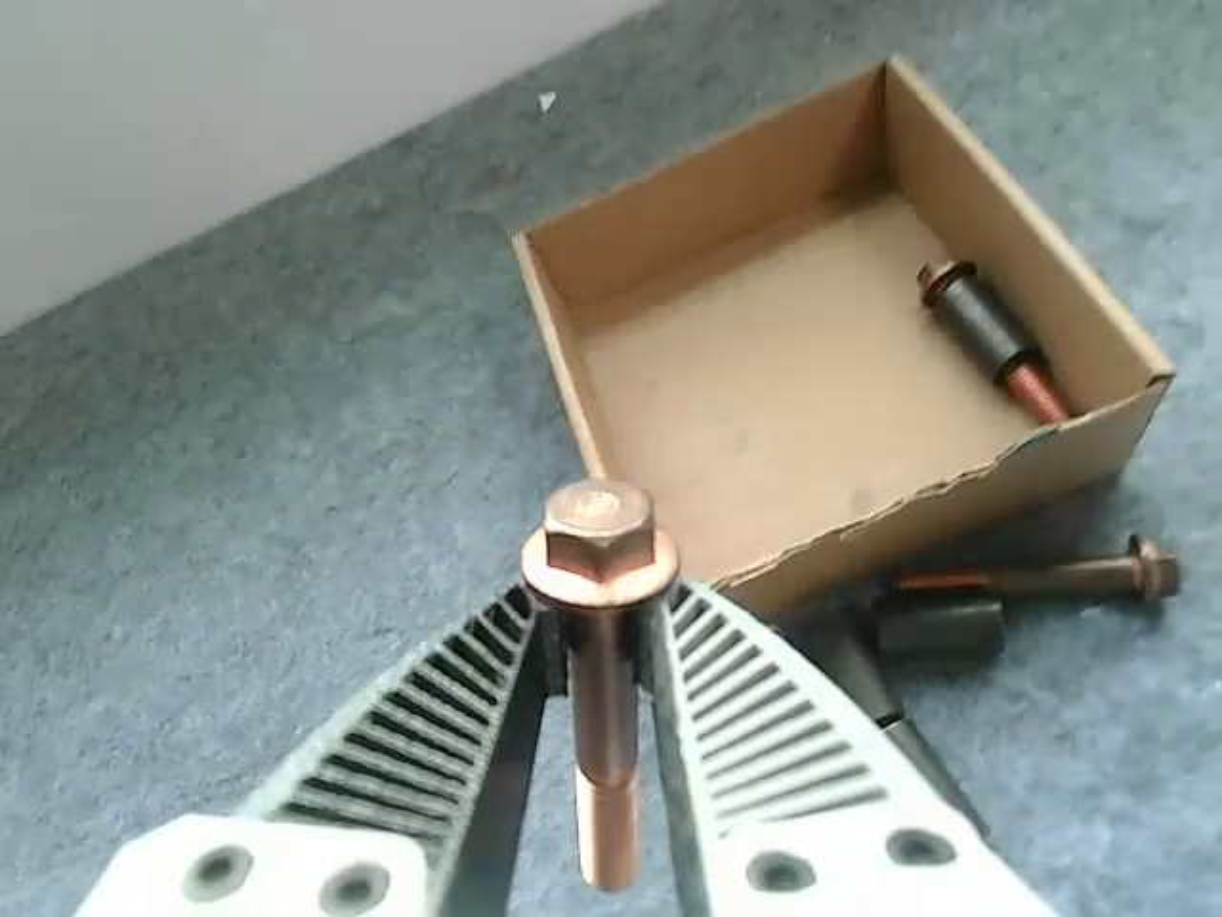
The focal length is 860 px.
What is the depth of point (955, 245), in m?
0.309
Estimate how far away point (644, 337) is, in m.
0.340
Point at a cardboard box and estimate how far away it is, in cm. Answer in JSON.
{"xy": [757, 371], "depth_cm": 31.7}
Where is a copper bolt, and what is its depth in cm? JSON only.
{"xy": [583, 539], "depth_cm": 11.2}
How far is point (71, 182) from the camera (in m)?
0.418
